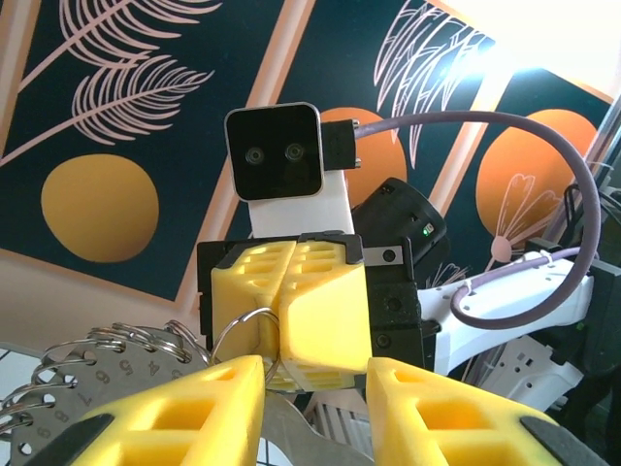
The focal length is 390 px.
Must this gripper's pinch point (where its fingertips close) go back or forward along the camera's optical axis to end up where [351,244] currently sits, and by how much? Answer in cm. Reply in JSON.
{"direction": "forward", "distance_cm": 5.1}

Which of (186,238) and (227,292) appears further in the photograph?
(186,238)

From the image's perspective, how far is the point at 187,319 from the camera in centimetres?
67.6

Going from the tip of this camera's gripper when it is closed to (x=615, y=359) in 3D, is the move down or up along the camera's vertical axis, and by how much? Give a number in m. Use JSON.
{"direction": "down", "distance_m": 0.088}

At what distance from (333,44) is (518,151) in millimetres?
379

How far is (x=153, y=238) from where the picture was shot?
63.4 centimetres

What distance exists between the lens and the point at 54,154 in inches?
22.89

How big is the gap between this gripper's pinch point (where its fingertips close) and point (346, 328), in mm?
20

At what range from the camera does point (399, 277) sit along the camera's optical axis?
0.601ft

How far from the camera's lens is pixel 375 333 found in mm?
169

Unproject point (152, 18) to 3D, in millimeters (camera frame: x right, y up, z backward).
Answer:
(-227, 315, -554)

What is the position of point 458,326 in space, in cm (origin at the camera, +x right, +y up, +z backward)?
(11.8, -7.2, -30.1)

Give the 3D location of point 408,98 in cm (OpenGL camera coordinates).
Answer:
(16.6, 22.6, -63.2)

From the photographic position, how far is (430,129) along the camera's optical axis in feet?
2.133

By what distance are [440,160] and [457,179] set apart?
0.048 m

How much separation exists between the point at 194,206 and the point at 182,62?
22.0 cm

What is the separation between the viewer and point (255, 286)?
10.8 centimetres

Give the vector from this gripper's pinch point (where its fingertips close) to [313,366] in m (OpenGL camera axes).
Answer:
(0.000, -0.001, -0.008)

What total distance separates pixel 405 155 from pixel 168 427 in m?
0.638

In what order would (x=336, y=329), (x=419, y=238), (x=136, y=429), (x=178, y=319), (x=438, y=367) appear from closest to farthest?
(x=136, y=429), (x=336, y=329), (x=419, y=238), (x=438, y=367), (x=178, y=319)

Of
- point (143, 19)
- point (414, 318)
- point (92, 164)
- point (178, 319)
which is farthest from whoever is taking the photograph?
point (178, 319)

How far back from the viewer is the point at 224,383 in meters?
0.076

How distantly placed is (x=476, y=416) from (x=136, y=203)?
635mm

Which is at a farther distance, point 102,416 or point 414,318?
point 414,318

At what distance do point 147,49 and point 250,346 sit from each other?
1.952 feet

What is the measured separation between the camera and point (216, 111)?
0.598 m
